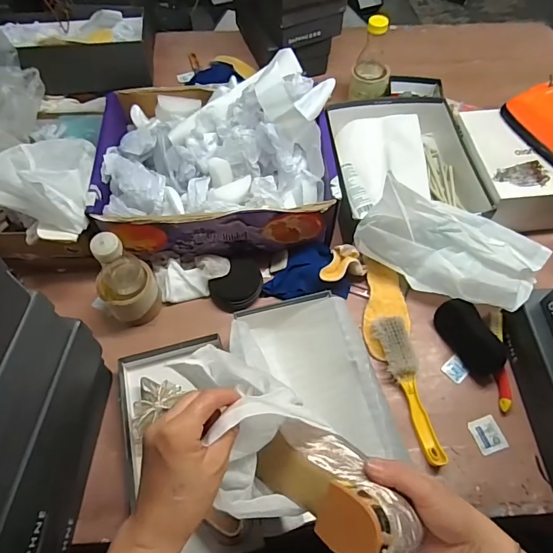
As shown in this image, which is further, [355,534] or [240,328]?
[240,328]

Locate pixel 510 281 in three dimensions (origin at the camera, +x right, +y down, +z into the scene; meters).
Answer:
(0.352, 0.007, 0.645)

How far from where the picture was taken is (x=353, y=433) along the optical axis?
0.591 metres

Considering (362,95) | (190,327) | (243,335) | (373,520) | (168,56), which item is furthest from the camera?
(168,56)

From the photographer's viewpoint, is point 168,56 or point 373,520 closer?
point 373,520

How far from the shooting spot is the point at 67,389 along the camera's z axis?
53.0 centimetres

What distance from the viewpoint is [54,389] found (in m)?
0.502

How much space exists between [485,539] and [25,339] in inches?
18.55

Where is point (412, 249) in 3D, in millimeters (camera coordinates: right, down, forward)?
(225, -44, 706)

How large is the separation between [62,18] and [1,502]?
2.930 ft

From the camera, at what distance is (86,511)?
1.969ft

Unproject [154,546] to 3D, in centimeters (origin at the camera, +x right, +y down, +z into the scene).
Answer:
(-8.8, 19.5, 31.1)

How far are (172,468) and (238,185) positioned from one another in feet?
1.768

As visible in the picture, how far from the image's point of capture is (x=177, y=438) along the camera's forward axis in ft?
1.054

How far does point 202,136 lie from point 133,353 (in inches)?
15.25

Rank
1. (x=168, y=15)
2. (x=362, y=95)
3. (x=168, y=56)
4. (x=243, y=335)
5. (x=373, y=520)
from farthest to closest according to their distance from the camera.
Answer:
(x=168, y=15) → (x=168, y=56) → (x=362, y=95) → (x=243, y=335) → (x=373, y=520)

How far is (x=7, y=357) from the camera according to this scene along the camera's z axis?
420mm

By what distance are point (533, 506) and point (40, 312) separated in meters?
0.683

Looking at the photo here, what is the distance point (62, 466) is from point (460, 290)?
2.029 feet

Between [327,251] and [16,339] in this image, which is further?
[327,251]

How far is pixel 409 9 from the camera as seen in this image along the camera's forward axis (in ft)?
7.896

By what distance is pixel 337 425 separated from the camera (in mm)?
601

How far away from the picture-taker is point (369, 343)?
709 millimetres
